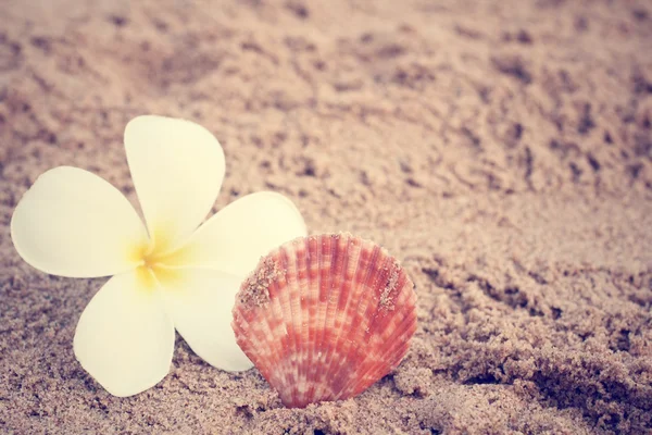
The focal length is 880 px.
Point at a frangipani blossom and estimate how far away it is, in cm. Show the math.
Pixel: (152, 252)
Edges: (109, 392), (191, 124)
Size in pixels = sqrt((191 - 109)^2 + (392 - 124)^2) = 280 px
Actual size ≈ 7.1 cm
Depth = focal length * actual size / size in pixels = 880 * 7.1 / 280 = 22.3 cm
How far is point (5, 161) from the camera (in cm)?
30.3
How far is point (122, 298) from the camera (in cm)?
21.8
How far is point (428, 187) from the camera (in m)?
0.304
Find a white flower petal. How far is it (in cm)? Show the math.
Pixel: (242, 234)
Edges: (167, 263), (297, 209)
Size in pixels = sqrt((297 - 167)^2 + (263 - 209)^2) = 141 px
Actual size ≈ 3.7 cm
Depth = focal length * actual size / size in pixels = 880 * 3.7 / 141 = 23.1 cm
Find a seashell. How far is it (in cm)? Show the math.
Pixel: (325, 317)
Edges: (242, 349), (412, 284)
Size in pixels = sqrt((412 - 242)^2 + (349 - 284)^2) = 182 px
Actual size ≈ 4.5 cm
Depth = focal length * actual size / size in pixels = 880 * 4.5 / 182 = 21.8 cm
